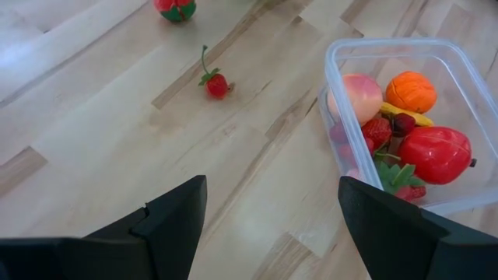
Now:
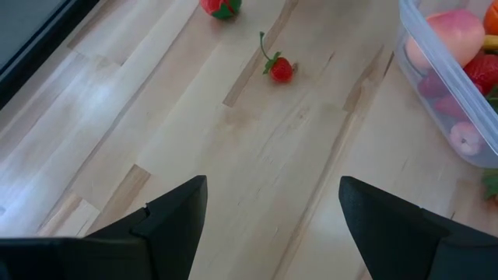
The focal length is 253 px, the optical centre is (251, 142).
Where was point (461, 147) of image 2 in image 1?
hidden
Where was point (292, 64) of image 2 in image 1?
[229, 84]
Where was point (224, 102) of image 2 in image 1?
[153, 102]
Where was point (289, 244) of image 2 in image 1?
hidden
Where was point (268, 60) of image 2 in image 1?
[206, 73]
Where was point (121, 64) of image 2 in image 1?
[44, 32]
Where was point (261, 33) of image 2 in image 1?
[205, 47]
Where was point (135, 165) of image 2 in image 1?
[29, 147]
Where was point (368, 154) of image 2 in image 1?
[277, 181]
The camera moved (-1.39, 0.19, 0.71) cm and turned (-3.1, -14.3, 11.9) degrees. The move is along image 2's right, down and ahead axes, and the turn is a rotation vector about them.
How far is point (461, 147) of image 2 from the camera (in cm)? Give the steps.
Match in image 1: hidden, so can't triangulate
Estimated depth: about 21.1 cm
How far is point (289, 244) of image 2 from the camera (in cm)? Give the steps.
Match in image 1: hidden, so can't triangulate
Estimated depth: about 21.0 cm
